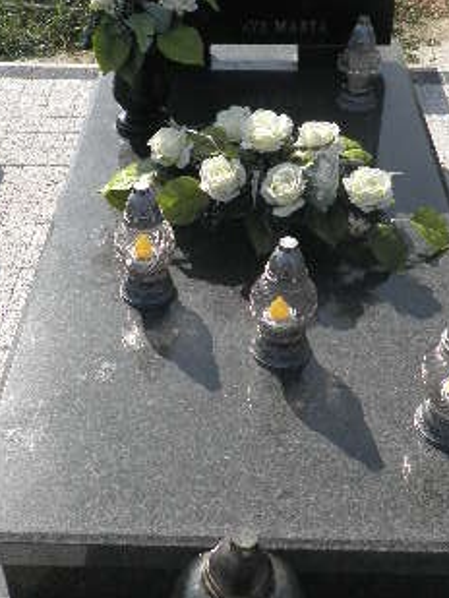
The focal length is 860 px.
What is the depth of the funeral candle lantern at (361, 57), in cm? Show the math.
Opposite edges: (360, 16), (359, 112)
True span ~ 26.0 cm
Span in pixels = sqrt((360 - 359)**2 + (112 - 16)**2) = 96 px
Distance = focal length * true span / span in pixels = 860 * 26.0 / 96 = 232.9 cm
